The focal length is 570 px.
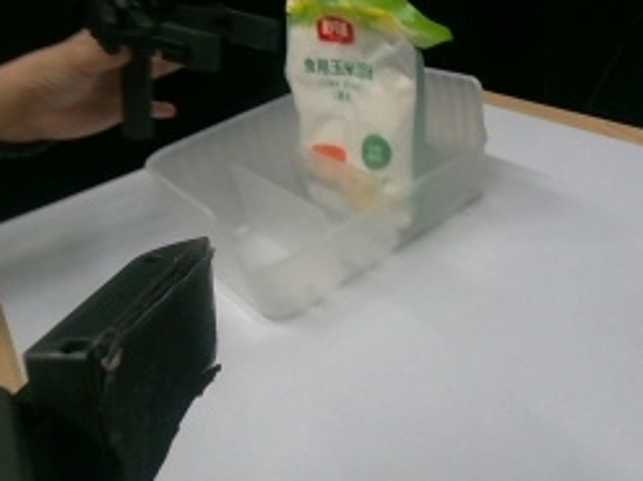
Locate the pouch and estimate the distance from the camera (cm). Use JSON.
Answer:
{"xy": [352, 102], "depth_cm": 41.2}

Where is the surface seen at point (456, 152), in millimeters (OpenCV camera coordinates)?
(113, -73, 461)

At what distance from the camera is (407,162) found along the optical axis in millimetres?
395

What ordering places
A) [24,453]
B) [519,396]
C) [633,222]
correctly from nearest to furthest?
[24,453], [519,396], [633,222]

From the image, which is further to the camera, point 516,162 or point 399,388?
point 516,162

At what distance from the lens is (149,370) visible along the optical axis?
73mm

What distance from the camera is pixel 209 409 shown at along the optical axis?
332 millimetres

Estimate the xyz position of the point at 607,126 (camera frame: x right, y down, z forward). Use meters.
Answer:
(0.290, -0.116, 0.548)

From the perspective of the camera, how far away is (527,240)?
39.8 centimetres

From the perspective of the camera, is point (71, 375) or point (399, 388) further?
point (399, 388)

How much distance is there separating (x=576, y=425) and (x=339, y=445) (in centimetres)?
12.0

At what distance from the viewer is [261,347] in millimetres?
367

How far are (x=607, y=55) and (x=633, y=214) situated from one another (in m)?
1.292

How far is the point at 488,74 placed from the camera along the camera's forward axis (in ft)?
5.563

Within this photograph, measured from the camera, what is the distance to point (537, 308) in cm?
34.0

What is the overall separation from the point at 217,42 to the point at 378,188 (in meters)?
0.143

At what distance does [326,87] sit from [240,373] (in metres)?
0.217

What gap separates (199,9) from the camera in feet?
1.490
